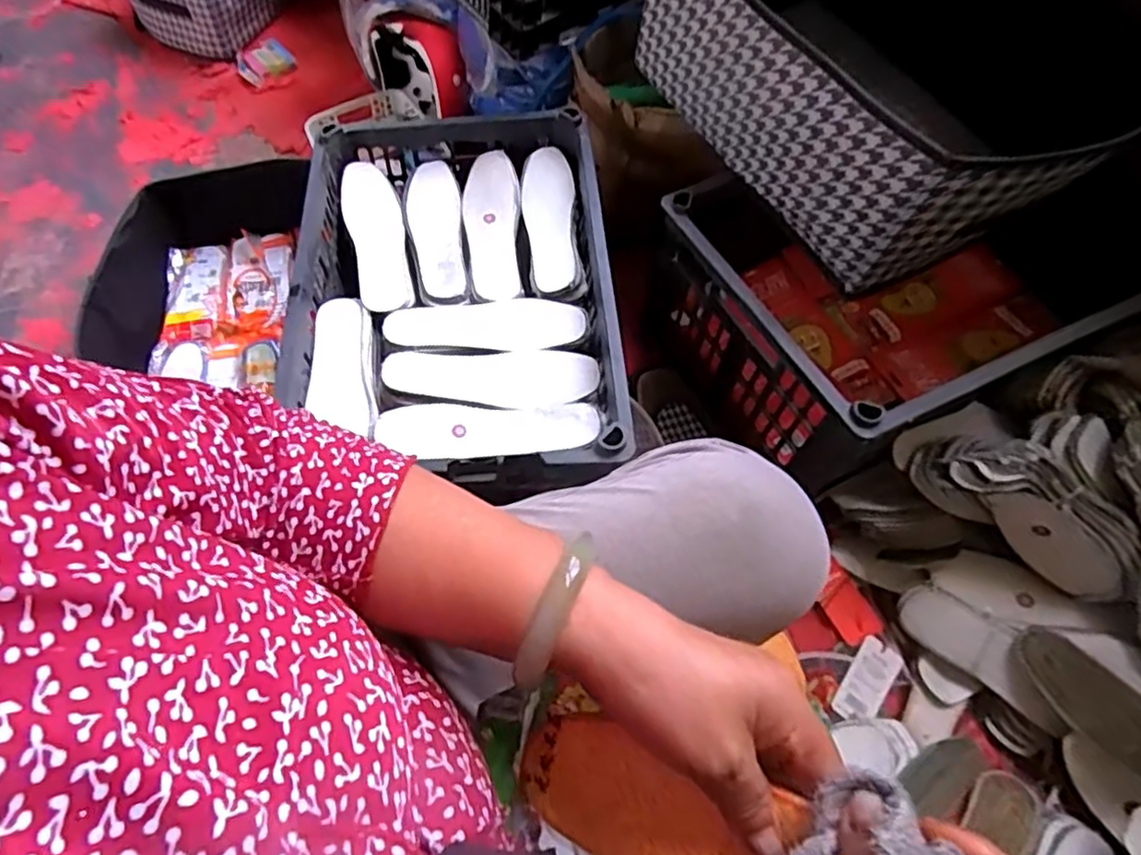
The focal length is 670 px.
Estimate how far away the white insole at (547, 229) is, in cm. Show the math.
Edges: (544, 147), (555, 295)
True size ~ 18.0 cm
Size in pixels = sqrt((555 - 544)**2 + (295 - 147)**2) = 148 px
Depth = focal length * true size / size in pixels = 670 * 18.0 / 148 = 81.5 cm
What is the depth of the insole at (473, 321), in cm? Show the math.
Edges: (382, 324), (588, 324)
True size ~ 23.2 cm
Size in pixels = 588 - 382 = 206 px
Depth = focal length * true size / size in pixels = 670 * 23.2 / 206 = 75.5 cm
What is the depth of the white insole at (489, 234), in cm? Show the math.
Edges: (489, 151), (494, 301)
True size ~ 18.6 cm
Size in pixels = sqrt((494 - 489)**2 + (301 - 151)**2) = 150 px
Depth = focal length * true size / size in pixels = 670 * 18.6 / 150 = 83.1 cm
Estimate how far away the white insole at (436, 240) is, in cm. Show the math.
Edges: (430, 161), (443, 304)
True size ~ 17.8 cm
Size in pixels = sqrt((443 - 430)**2 + (304 - 161)**2) = 144 px
Depth = focal length * true size / size in pixels = 670 * 17.8 / 144 = 82.8 cm
